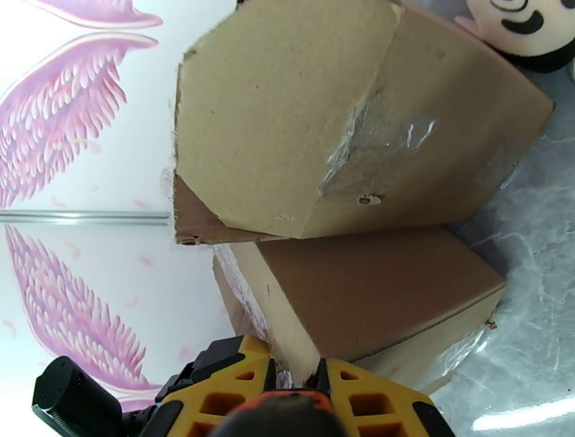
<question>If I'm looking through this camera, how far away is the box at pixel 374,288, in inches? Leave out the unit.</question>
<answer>5.6</answer>
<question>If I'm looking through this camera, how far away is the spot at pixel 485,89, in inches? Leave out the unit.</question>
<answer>4.3</answer>
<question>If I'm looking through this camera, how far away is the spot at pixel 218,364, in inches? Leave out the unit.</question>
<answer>6.6</answer>
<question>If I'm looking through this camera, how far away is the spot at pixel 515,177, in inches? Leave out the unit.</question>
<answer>7.2</answer>
